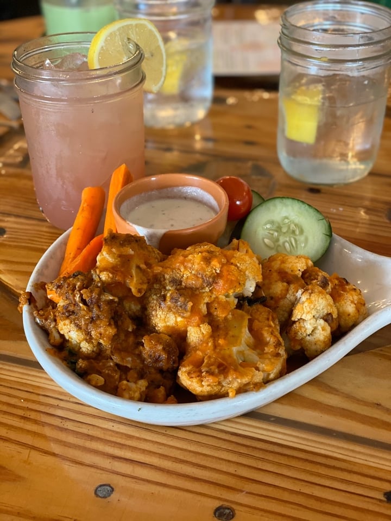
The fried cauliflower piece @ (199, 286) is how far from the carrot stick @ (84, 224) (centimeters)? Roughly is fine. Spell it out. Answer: Ten centimetres
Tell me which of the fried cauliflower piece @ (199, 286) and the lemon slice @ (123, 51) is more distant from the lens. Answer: The lemon slice
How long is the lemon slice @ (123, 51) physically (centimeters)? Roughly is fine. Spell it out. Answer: Five centimetres
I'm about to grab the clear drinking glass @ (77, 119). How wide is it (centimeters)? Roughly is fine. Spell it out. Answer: Eight centimetres
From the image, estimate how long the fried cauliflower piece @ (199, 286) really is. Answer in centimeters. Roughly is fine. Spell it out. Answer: Six centimetres
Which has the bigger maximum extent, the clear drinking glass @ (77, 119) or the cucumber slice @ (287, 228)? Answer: The clear drinking glass
